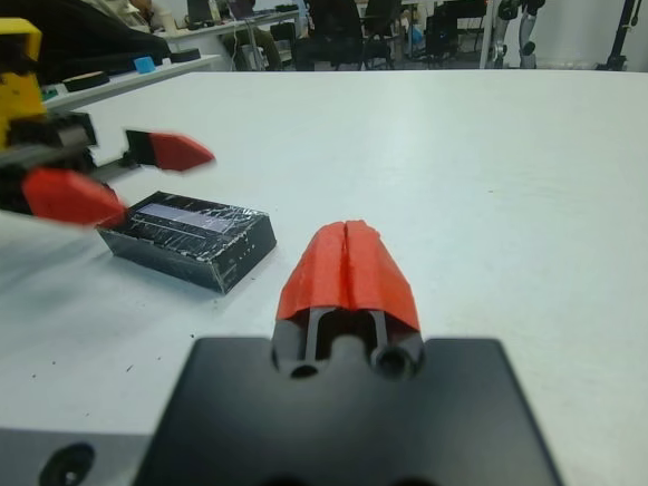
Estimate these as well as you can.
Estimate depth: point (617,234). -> 7.7 inches
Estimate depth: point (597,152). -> 11.5 inches
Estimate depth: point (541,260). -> 7.4 inches
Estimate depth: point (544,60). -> 101.0 inches
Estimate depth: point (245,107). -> 23.7 inches
